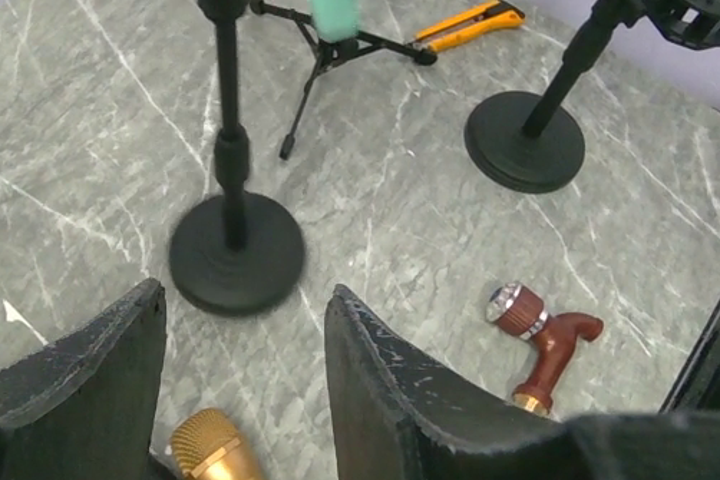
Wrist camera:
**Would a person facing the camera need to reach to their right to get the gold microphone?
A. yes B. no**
A

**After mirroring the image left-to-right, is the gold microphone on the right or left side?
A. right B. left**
A

